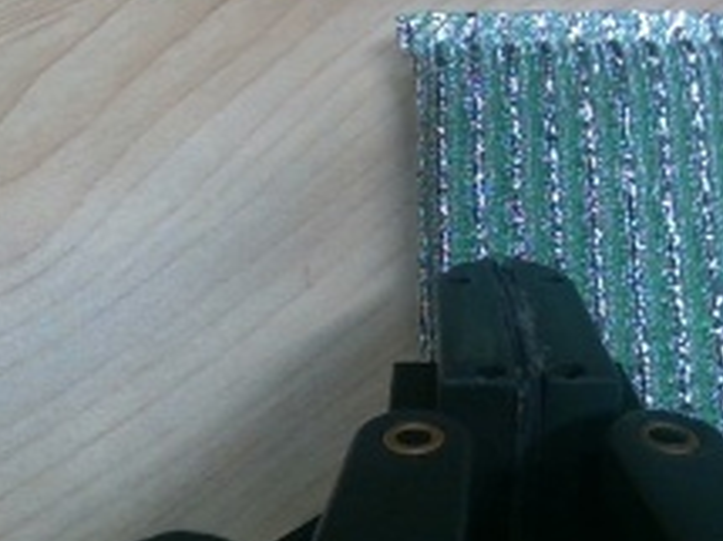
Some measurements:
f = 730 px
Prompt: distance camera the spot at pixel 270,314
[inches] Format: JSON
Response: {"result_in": 5.0}

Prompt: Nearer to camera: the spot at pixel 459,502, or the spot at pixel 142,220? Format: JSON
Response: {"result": "spot at pixel 459,502"}

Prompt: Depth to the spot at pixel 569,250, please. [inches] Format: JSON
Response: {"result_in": 4.8}

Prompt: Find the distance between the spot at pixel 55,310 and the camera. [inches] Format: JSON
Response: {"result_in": 5.1}

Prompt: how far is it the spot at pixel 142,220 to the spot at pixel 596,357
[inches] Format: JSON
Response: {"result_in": 3.4}

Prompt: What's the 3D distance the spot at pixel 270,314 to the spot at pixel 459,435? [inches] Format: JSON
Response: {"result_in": 2.4}

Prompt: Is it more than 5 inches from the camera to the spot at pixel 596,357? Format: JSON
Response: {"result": false}

